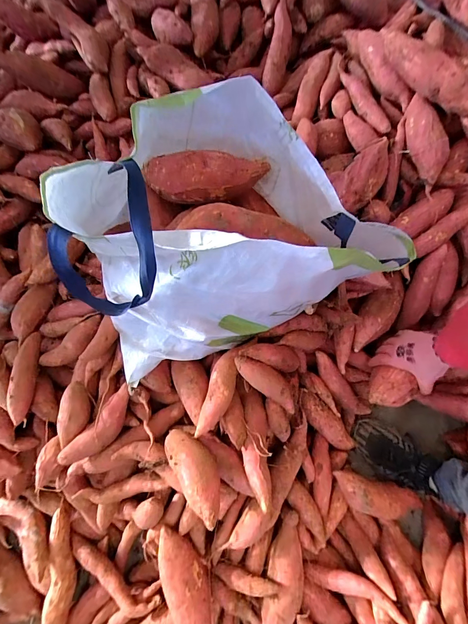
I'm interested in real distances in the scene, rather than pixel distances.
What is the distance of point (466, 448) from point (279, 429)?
41.7 cm

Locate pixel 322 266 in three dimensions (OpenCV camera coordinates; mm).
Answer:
(101, -52, 345)

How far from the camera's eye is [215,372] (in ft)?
1.626

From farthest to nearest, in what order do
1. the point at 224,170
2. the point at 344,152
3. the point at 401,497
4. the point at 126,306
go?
the point at 344,152, the point at 401,497, the point at 224,170, the point at 126,306

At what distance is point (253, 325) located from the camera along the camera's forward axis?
0.487 m

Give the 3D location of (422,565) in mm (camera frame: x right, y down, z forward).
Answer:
(347, 466, 554)

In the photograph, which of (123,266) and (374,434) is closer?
(123,266)

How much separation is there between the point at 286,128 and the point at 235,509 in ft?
1.989

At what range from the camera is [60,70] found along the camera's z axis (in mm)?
777

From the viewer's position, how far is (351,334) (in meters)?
0.594

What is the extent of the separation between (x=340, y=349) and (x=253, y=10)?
842 mm

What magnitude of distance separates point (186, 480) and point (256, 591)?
240mm

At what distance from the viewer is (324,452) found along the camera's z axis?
610mm

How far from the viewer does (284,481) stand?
54.3 centimetres

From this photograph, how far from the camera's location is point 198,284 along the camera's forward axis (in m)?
0.388

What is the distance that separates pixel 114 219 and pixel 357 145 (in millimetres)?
520

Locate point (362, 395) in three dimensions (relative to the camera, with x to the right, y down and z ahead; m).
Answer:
(0.279, 0.182, 0.655)

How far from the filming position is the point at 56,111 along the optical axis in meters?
0.761

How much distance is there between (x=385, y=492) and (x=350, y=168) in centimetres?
62.3

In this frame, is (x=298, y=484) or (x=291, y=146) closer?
(x=291, y=146)

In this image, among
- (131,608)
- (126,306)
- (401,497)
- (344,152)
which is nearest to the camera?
(126,306)

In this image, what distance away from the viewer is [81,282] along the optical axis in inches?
13.73

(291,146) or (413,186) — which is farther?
(413,186)
